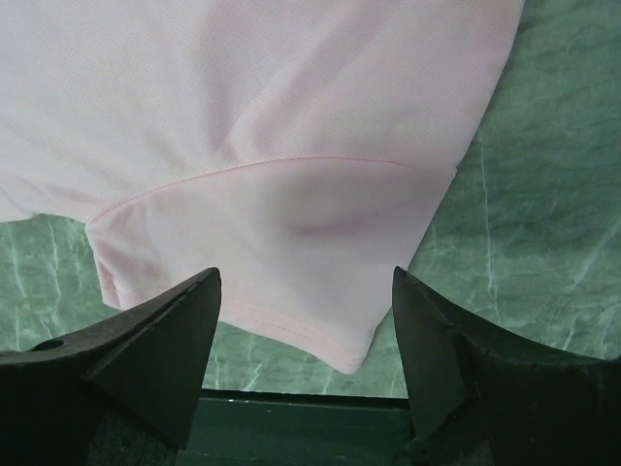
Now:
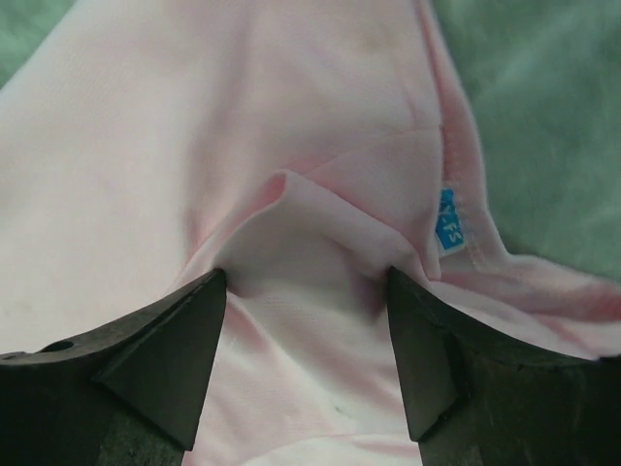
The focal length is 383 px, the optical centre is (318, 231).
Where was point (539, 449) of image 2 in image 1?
on the gripper
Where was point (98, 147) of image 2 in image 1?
out of view
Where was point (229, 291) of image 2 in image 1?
moved
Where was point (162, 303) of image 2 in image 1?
on the gripper
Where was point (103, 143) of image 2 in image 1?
out of view
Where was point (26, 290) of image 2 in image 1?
out of view
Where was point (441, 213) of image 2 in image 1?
moved
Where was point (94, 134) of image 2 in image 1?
out of view
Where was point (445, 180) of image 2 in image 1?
moved
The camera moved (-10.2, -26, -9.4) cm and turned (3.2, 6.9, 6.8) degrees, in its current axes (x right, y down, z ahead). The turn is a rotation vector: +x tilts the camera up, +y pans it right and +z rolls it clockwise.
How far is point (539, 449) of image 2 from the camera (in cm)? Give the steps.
In image 1: it moves with the camera, so can't triangulate
Depth by eye ≈ 5.1 cm
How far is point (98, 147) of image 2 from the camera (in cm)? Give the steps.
In image 1: out of view, so can't triangulate
Depth by eye ≈ 13.3 cm
